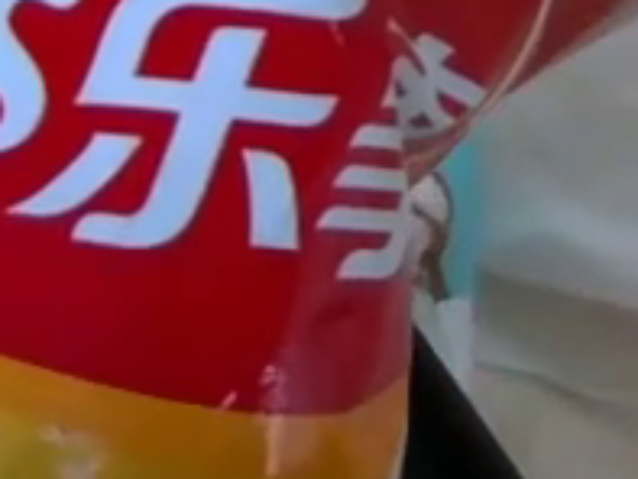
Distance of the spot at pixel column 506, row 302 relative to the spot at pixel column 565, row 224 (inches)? 0.8 in
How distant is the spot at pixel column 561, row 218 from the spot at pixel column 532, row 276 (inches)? 0.6 in
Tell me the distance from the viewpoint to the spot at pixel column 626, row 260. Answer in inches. 9.9 in
